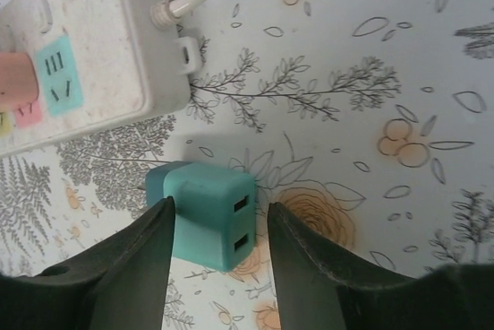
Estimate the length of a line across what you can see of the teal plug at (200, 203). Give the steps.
Real size ≈ 4.5 cm
Endpoints: (199, 265), (201, 164)
Apparent size = √((201 − 199)² + (265 − 164)²) = 101 px
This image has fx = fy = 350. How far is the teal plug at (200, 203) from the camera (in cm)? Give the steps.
Distance = focal length × real size ÷ apparent size = 350 × 4.5 ÷ 101 = 15.6 cm
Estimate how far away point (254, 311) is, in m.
0.176
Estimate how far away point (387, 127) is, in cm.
12.1
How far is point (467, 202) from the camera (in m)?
0.112
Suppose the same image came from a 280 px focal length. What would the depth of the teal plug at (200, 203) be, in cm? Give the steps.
Distance = focal length × real size ÷ apparent size = 280 × 4.5 ÷ 101 = 12.5 cm
